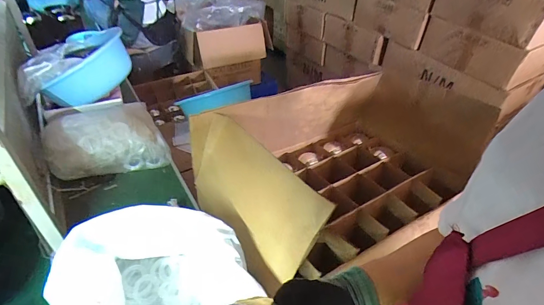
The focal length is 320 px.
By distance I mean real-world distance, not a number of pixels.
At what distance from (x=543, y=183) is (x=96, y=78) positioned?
1465 mm

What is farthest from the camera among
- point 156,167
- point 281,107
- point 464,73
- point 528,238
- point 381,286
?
point 464,73

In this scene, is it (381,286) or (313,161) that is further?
(313,161)

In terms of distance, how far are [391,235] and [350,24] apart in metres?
1.519

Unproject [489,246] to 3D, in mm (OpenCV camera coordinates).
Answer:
(162, 70, 242)

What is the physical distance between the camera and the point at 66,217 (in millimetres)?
847

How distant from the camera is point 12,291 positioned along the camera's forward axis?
0.721 m

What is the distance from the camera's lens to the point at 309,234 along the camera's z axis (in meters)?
0.578

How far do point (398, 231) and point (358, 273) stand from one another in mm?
384

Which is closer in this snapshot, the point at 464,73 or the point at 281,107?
the point at 281,107

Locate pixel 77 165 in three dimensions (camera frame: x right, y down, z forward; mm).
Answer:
(-578, 39, 951)

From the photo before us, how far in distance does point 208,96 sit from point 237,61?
2.714ft

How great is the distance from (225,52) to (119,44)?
0.885m

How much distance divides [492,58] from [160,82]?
5.664 feet

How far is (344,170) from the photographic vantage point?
41.98 inches

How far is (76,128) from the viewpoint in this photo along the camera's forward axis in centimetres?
94.3

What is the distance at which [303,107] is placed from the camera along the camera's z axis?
3.174 ft

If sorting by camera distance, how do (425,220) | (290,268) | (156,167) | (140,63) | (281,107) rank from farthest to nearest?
(140,63)
(156,167)
(281,107)
(425,220)
(290,268)

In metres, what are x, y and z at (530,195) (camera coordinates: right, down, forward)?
(0.182, 0.030, 0.229)

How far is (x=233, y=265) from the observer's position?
0.617 metres

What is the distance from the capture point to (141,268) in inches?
28.79

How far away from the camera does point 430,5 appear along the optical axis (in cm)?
155.1
